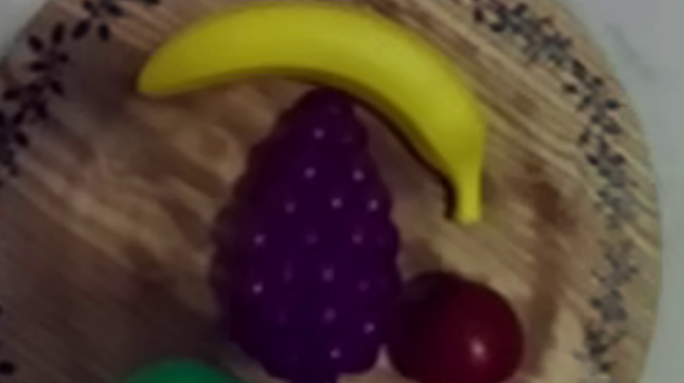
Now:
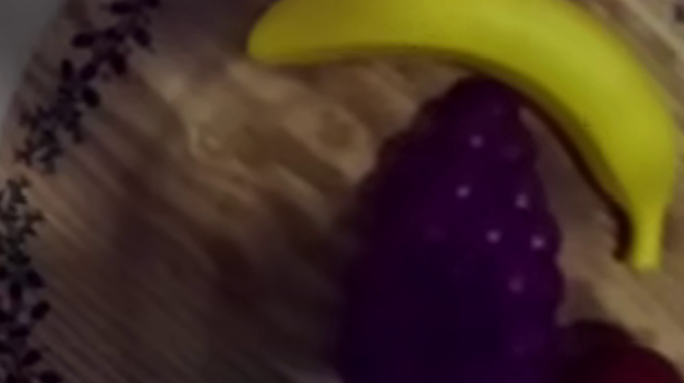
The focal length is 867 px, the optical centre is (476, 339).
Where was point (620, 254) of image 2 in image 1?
[449, 214]
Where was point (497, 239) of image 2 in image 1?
[340, 205]
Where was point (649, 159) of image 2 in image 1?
[459, 133]
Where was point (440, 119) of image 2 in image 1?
[292, 124]
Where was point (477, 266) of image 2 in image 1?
[327, 228]
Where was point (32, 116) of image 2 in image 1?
out of view
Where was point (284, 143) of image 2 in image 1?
[173, 159]
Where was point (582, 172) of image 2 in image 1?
[411, 154]
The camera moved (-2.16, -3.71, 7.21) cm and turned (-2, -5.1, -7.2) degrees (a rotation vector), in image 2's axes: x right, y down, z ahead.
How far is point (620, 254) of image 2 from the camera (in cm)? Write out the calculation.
Match in image 1: (449, 214)
Lens distortion: small
With the camera's turn undone = (449, 214) rotated by (2, 5.1, 7.2) degrees = (544, 185)
Disparity in x = 544 - 620 = -76 px
Pixels from centre = 544 - 476 = 68 px
Depth = (focal length * move right - pixels from centre * move ahead) / disparity = (867 * (-2.16) - 68 * 7.21) / (-76) = (-1872.72 - 490.28) / (-76) = -2363 / (-76) = 31.1 cm
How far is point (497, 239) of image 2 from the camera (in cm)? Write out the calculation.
Match in image 1: (340, 205)
Lens distortion: small
With the camera's turn undone = (340, 205) rotated by (2, 5.1, 7.2) degrees = (437, 164)
Disparity in y = 164 - 239 = -75 px
Pixels from centre = 164 - 339 = -175 px
Depth = (focal length * move down - pixels from centre * move ahead) / disparity = (867 * (-3.71) - (-175) * 7.21) / (-75) = (-3216.57 - (-1261.75)) / (-75) = -1954.82 / (-75) = 26.1 cm
